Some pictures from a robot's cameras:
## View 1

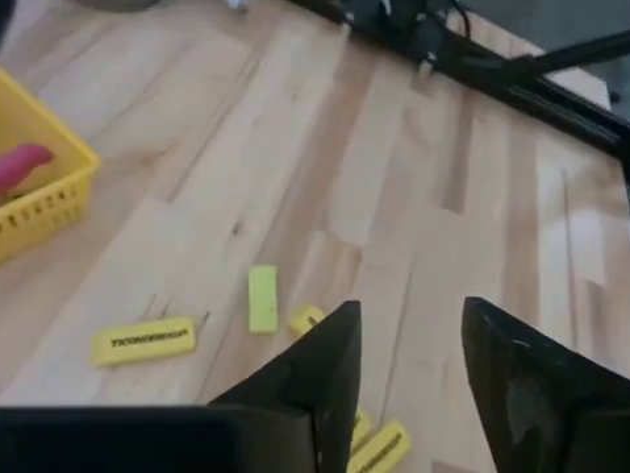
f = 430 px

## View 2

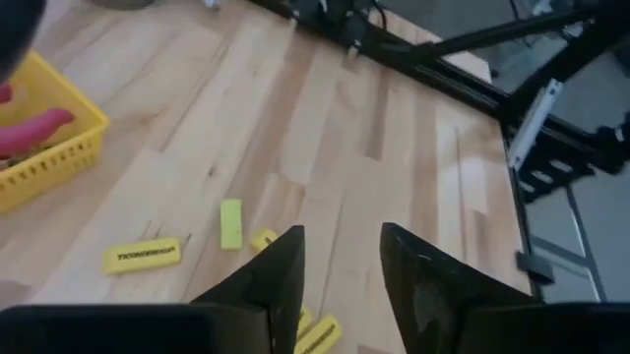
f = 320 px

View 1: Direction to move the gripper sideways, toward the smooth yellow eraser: left.
